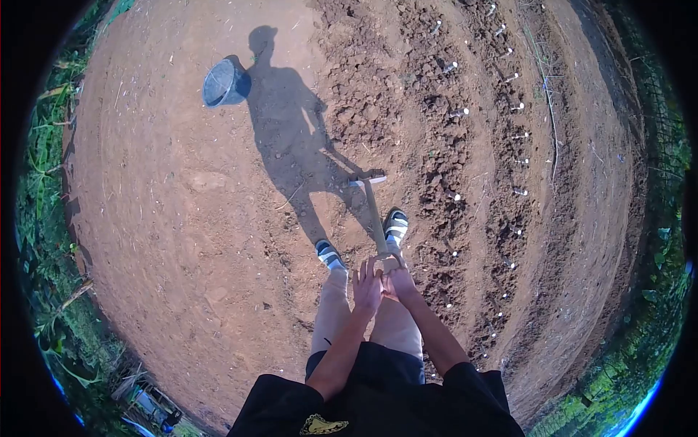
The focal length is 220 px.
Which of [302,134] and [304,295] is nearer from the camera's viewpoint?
[302,134]

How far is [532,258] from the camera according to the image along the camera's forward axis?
1.361m

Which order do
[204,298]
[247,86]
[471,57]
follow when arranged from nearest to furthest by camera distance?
[471,57]
[247,86]
[204,298]

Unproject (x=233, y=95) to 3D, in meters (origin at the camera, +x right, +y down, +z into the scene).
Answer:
(-0.741, -0.741, 1.030)

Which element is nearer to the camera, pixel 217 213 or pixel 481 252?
pixel 481 252

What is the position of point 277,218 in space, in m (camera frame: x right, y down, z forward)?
(-0.484, -0.012, 1.285)

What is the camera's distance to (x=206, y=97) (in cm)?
103.7

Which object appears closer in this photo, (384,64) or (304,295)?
(384,64)

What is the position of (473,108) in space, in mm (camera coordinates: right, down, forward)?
(643, -620, 1011)

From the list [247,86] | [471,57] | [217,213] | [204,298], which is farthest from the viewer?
[204,298]

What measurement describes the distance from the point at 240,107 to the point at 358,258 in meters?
1.276

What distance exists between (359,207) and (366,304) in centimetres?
69.8

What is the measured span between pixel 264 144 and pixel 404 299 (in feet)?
3.647

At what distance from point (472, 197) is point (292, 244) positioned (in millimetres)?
1094

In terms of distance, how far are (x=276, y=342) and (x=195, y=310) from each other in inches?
34.78

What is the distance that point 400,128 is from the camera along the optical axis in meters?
1.087

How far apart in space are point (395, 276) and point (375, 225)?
0.893 ft

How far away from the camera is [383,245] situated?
0.744 m

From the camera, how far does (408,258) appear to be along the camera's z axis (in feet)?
4.389

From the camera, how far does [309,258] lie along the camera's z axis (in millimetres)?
1314

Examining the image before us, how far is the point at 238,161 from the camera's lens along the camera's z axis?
52.57 inches

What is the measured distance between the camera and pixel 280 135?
1105 millimetres

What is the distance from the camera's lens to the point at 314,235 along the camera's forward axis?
1270 mm
